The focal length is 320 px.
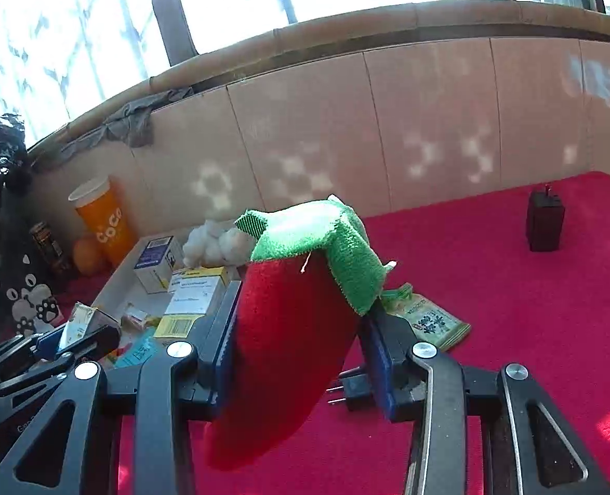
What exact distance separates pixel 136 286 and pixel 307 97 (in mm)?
401

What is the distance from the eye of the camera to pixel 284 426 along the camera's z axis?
0.306ft

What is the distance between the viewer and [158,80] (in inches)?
16.48

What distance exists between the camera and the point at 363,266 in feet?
0.298

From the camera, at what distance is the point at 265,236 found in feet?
0.321

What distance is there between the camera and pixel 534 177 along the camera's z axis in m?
0.434

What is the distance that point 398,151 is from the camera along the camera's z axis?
1.441 feet

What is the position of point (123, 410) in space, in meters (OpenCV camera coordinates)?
(-0.047, 0.044, 0.066)

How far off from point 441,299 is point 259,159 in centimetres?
31.9

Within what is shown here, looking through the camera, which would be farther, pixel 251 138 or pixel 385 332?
pixel 251 138

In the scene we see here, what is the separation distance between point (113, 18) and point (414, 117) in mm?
689

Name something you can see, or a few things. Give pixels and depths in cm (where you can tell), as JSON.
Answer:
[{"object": "red plush chili", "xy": [288, 342], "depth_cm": 9.0}, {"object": "red tablecloth", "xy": [563, 342]}]

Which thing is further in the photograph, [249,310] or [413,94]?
[413,94]

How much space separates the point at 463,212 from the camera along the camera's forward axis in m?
0.438

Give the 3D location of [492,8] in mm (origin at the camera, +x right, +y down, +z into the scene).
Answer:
(300, -364, 329)

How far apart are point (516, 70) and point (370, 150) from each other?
0.888 ft

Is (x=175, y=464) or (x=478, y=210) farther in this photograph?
(x=478, y=210)

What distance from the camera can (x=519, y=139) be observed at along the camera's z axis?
0.405 meters
